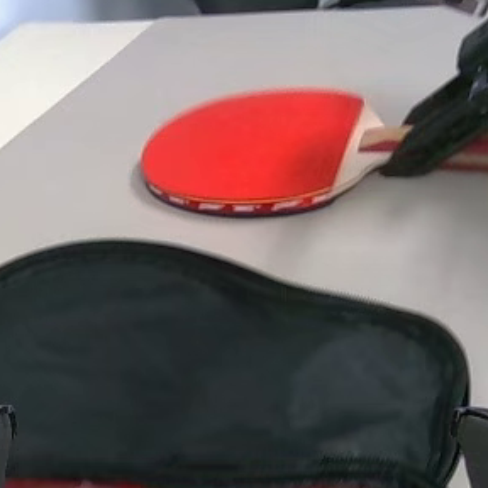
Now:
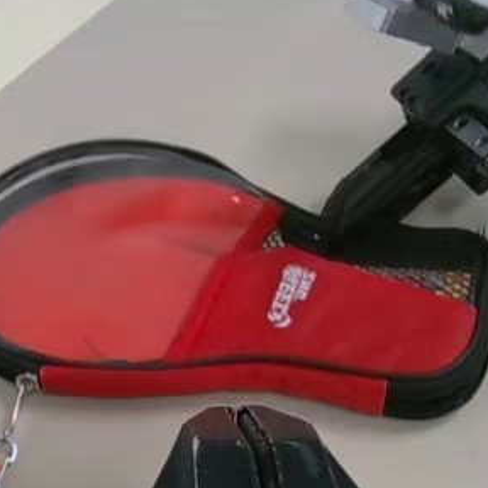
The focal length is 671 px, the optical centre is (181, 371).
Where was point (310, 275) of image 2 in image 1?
moved
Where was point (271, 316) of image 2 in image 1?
moved
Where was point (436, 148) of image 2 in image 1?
moved
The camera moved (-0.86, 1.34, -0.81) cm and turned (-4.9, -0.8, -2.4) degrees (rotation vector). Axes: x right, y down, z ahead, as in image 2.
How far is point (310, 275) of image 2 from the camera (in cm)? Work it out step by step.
Same point in image 1: it moved, so can't triangulate
Depth by eye ≈ 30.6 cm
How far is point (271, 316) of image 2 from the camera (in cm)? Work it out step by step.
Same point in image 1: it moved, so can't triangulate
Depth by eye ≈ 29.6 cm
